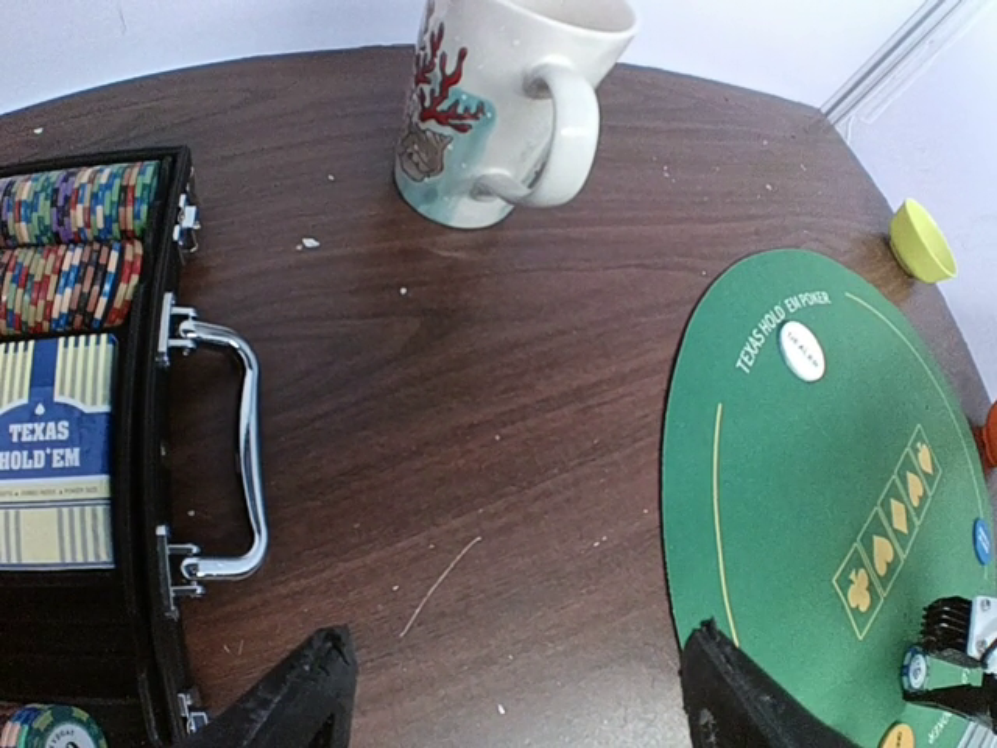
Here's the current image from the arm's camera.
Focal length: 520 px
Question: Report the horizontal and vertical correction that brings the gripper in line with the black case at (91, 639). Use cm. Use a full sentence.
Answer: The in-plane displacement between the gripper axis and the black case amounts to 16.3 centimeters to the left and 5.9 centimeters down.

Question: gripper pushed 3.7 centimeters where it points... still short of the black case? (Y/N)
Answer: N.

